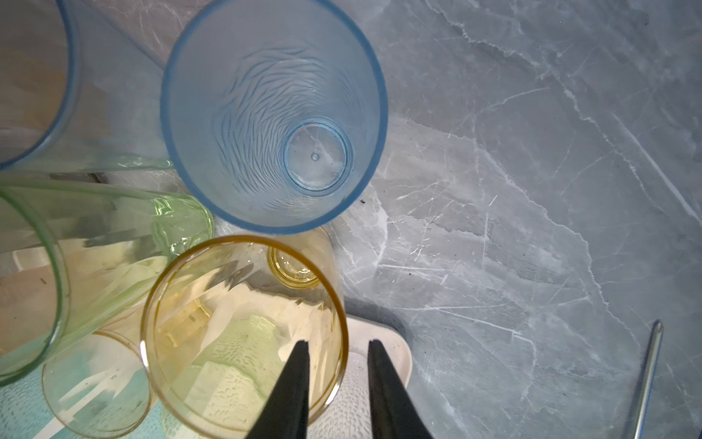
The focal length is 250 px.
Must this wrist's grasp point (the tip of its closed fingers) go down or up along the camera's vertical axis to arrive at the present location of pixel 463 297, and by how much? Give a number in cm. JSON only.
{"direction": "down", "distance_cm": 2.8}

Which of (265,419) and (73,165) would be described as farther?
(73,165)

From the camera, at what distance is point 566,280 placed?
0.239 metres

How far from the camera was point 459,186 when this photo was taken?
9.10 inches

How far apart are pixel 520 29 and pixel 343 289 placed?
0.896ft

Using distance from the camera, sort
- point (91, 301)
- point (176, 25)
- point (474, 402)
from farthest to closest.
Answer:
point (474, 402)
point (176, 25)
point (91, 301)

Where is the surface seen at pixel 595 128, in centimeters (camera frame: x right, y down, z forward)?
(23.2, -7.2, 22.6)

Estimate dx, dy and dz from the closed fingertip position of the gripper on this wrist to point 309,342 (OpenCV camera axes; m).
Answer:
(-0.027, 0.054, 0.117)

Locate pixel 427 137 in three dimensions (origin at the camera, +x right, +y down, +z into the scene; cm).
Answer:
(7.8, -6.5, 22.7)

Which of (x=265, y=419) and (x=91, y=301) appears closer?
(x=265, y=419)

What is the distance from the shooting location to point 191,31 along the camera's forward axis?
0.087 m

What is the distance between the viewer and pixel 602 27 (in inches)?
8.58

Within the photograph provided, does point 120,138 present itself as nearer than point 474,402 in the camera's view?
Yes

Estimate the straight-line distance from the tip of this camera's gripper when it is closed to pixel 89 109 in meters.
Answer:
0.133

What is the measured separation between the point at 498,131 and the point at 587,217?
0.379ft

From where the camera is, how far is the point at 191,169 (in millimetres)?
94

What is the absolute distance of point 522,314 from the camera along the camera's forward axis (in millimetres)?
243

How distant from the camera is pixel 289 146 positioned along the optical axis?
0.227 metres

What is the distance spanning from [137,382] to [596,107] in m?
0.422

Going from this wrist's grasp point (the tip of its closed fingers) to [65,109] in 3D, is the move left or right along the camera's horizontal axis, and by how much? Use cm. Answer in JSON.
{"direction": "left", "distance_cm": 10.0}

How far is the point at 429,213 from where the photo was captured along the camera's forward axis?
234mm

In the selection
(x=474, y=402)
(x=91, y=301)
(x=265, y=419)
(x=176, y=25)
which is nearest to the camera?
(x=265, y=419)

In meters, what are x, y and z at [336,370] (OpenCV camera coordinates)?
(-0.003, 0.063, 0.105)

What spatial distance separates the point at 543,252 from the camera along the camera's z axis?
23.7 centimetres

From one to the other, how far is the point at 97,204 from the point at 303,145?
0.145 meters

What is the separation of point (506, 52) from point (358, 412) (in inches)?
13.77

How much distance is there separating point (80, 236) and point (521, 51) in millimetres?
329
